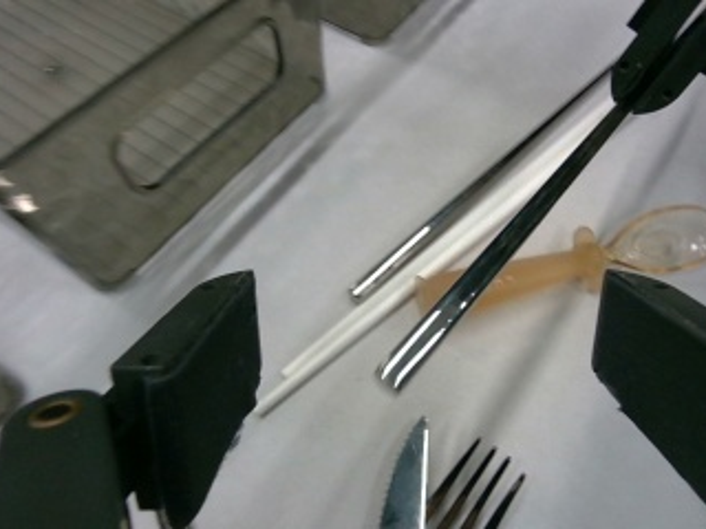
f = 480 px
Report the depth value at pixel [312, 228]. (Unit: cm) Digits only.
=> 21.5
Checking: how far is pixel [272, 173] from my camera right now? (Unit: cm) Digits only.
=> 23.1
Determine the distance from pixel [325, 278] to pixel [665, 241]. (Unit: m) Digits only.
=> 0.152
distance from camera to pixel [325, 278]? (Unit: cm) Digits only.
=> 20.2
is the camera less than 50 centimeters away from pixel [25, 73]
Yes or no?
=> Yes.
